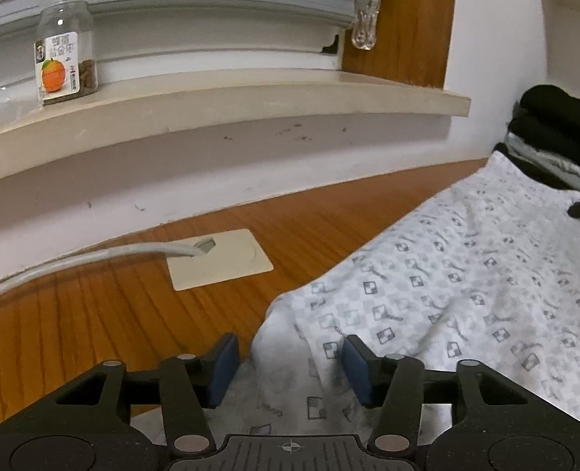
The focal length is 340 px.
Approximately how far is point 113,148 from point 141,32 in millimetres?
132

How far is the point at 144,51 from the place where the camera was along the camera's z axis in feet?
0.880

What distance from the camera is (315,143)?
32.4 cm

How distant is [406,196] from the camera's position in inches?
13.95

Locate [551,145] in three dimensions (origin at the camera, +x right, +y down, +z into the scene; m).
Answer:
(0.509, -0.187, 0.508)

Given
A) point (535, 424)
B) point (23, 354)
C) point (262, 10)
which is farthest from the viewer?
point (262, 10)

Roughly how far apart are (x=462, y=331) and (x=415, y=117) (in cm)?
30.8

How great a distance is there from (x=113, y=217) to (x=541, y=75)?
3.013ft

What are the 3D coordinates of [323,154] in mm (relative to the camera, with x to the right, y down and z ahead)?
(33, -82, 336)

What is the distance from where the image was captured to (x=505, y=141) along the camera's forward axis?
567 mm

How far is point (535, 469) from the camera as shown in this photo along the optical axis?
0.134 ft

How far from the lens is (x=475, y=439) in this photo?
0.179 feet

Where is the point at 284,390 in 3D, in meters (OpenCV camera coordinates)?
(-0.002, 0.065, 0.134)

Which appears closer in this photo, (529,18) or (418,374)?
(418,374)

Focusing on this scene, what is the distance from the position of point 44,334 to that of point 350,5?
1.412 feet

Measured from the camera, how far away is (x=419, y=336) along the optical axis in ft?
0.543

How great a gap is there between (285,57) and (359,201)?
0.627 feet

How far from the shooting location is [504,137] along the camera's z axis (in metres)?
0.581

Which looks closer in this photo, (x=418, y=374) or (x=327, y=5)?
(x=418, y=374)

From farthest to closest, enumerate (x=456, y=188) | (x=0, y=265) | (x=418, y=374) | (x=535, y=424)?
(x=456, y=188) > (x=0, y=265) > (x=418, y=374) > (x=535, y=424)

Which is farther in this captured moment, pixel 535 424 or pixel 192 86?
pixel 192 86

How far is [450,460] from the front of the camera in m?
0.050

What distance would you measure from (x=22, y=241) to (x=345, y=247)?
249 millimetres
